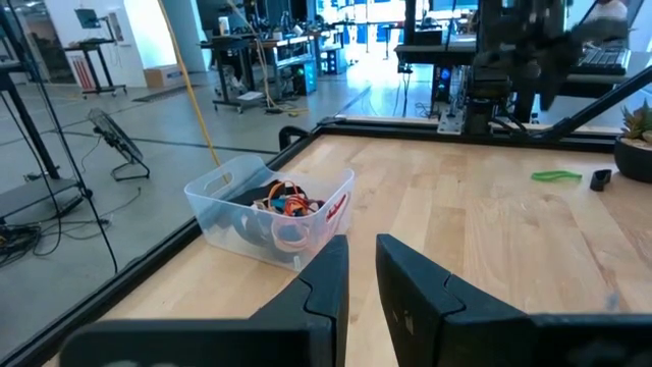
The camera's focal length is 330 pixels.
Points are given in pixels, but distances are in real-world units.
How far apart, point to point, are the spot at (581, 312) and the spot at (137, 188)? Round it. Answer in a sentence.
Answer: The vector from the spot at (581, 312) to the spot at (137, 188) has a length of 2.8 meters.
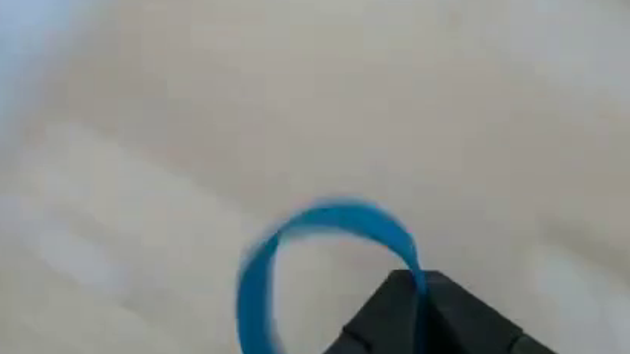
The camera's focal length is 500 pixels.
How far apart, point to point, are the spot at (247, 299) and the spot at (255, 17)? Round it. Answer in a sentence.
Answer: The vector from the spot at (247, 299) to the spot at (255, 17) has a length of 0.1 meters.
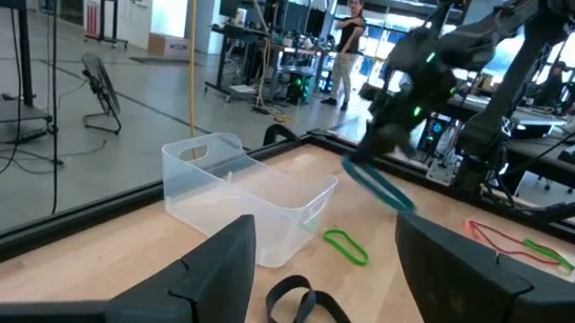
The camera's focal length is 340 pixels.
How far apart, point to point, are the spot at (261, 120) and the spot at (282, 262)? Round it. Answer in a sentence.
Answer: The vector from the spot at (261, 120) to the spot at (282, 262) has a length of 3.7 meters.
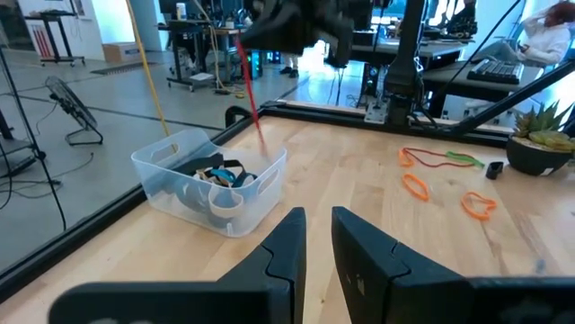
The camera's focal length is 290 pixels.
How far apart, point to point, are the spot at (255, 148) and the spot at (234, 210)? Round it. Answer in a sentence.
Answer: The vector from the spot at (255, 148) to the spot at (234, 210) has a length of 0.3 meters.
